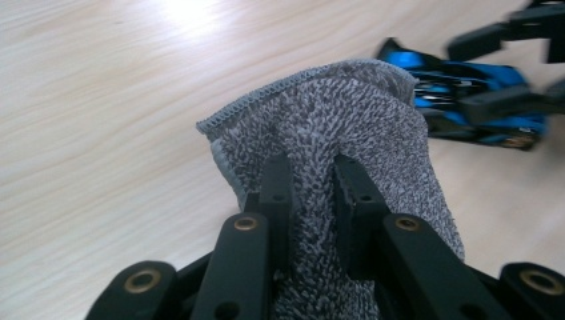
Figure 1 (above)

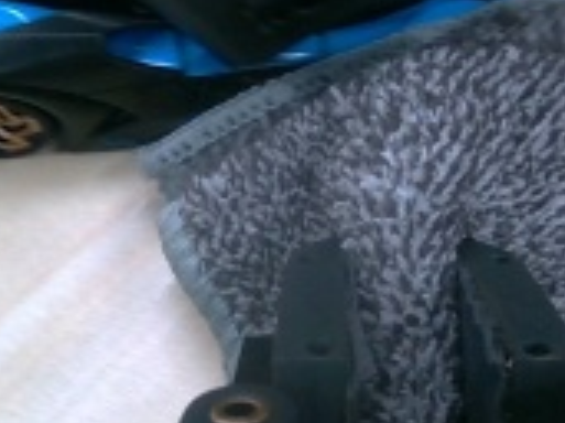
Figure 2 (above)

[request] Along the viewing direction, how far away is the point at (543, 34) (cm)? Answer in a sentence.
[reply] The camera is 12.2 centimeters from the point at (543, 34).
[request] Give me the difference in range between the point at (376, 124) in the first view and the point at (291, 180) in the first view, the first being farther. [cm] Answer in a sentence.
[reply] I'd say 2.2 centimeters.
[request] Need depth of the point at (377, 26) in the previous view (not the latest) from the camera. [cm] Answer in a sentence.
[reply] It's 28.2 centimeters away.
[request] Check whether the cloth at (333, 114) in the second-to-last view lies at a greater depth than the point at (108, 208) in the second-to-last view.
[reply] no
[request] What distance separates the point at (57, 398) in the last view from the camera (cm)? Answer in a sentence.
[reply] The camera is 12.5 centimeters from the point at (57, 398) in the last view.
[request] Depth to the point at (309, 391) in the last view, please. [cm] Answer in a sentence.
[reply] It's 7.5 centimeters away.
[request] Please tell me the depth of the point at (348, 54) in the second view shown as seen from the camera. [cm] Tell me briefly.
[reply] Approximately 12.1 centimeters.
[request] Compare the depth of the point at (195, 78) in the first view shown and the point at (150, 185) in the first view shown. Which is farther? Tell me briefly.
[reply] The point at (195, 78) in the first view shown.
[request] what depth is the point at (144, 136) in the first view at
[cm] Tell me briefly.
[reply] 20.2 centimeters, roughly.
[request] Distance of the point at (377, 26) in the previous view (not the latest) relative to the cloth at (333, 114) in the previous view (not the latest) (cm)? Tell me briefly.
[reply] 22.3 centimeters or so.
